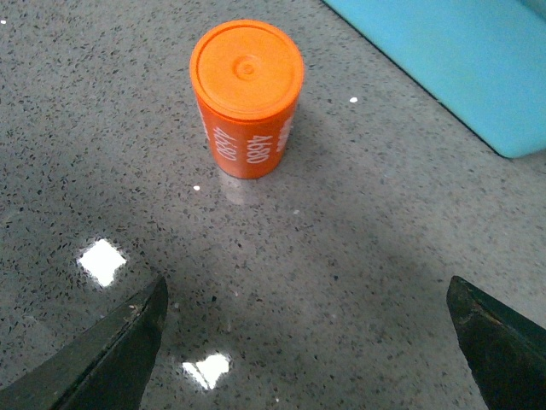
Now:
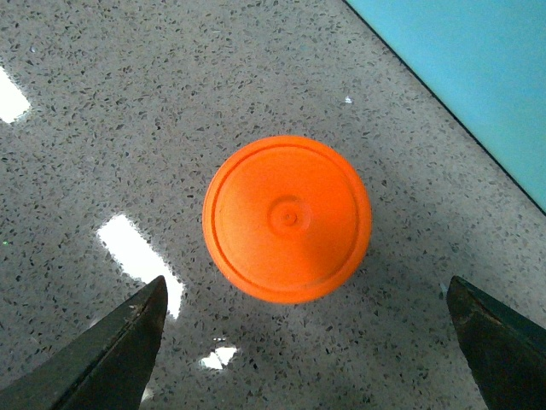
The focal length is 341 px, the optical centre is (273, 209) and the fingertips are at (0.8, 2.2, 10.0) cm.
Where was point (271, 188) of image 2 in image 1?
[233, 52]
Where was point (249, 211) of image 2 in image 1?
[220, 67]
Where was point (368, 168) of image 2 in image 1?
[316, 91]
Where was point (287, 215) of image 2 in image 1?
[246, 68]
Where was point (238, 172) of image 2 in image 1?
[210, 45]
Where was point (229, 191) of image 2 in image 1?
[205, 56]
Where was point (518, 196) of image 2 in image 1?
[433, 104]
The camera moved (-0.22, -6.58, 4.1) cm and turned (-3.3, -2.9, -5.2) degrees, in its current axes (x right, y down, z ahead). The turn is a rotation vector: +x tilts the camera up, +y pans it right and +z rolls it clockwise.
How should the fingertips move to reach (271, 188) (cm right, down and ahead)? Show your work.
Same point in image 1: (233, 52)
Lens distortion: small
Corrected for the turn = (233, 52) rotated by (3.3, 2.9, 5.2) degrees = (265, 26)
Shift in y = 26 − 188 = -162 px
Pixels from centre = 26 − 209 = -183 px
Depth = (focal length × move down − pixels from centre × move ahead) / shift = (341 × (-6.58) − (-183) × 4.1) / (-162) = (-2243.78 − (-750.3)) / (-162) = -1493.48 / (-162) = 9.2 cm
Right of the camera = (x − centre x) × depth / focal length = (271 − 273) × 9.2 / 341 = -0.1 cm
Down from the camera = (y − centre y) × depth / focal length = (188 − 209) × 9.2 / 341 = -0.6 cm
From the fingertips = (right, down, depth) − fingertips = (-0.1, -0.6, 9.2) − (0.8, 2.2, 10.0) = (-0.9, -2.8, -0.8) cm
Would the fingertips close on that exact spot? no
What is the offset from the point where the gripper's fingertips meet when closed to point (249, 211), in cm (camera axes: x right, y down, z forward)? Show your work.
Same point in image 1: (220, 67)
Lens distortion: small
Corrected for the turn = (220, 67) rotated by (3.3, 2.9, 5.2) degrees = (251, 41)
Shift in y = 41 − 211 = -170 px
Pixels from centre = 41 − 209 = -168 px
Depth = (focal length × move down − pixels from centre × move ahead) / shift = (341 × (-6.58) − (-168) × 4.1) / (-170) = (-2243.78 − (-688.8)) / (-170) = -1554.98 / (-170) = 9.1 cm
Right of the camera = (x − centre x) × depth / focal length = (249 − 273) × 9.1 / 341 = -0.6 cm
Down from the camera = (y − centre y) × depth / focal length = (211 − 209) × 9.1 / 341 = 0.1 cm
From the fingertips = (right, down, depth) − fingertips = (-0.6, 0.1, 9.1) − (0.8, 2.2, 10.0) = (-1.4, -2.1, -0.9) cm
Would the fingertips close on that exact spot? no
